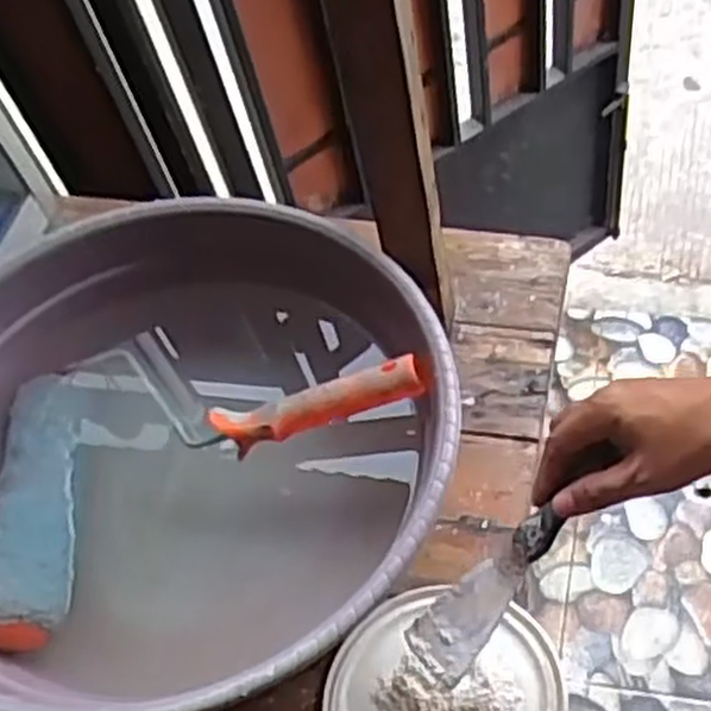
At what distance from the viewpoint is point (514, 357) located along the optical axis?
847 mm

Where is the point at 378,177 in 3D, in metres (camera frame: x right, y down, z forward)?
(0.021, -0.139, 0.761)

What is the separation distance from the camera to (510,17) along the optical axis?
1367mm

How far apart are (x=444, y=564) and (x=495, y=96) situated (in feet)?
3.000

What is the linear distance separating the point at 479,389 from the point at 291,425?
202 mm

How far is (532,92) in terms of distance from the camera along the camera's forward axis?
1482 millimetres

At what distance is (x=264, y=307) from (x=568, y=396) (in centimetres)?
94.1

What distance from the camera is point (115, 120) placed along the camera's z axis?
126.9 centimetres

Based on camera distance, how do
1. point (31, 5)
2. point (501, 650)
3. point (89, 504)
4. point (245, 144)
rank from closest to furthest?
1. point (501, 650)
2. point (89, 504)
3. point (31, 5)
4. point (245, 144)

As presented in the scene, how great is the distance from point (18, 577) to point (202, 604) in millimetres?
129

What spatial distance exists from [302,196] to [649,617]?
0.825 m

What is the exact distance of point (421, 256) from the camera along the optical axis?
0.796 metres

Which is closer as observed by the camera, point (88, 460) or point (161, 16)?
point (88, 460)

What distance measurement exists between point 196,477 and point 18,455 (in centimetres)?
13.4

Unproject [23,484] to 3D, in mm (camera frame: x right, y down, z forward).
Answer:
(-250, 102, 750)

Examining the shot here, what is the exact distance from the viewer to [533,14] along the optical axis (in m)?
1.381

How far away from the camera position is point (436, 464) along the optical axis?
2.052ft

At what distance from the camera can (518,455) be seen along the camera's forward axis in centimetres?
78.8

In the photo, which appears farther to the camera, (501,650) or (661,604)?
(661,604)

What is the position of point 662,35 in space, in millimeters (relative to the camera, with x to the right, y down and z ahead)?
(766, -792, 2306)

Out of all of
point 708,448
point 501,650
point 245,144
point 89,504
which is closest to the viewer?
point 708,448

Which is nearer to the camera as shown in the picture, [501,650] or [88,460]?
[501,650]

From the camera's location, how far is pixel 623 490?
20.50 inches
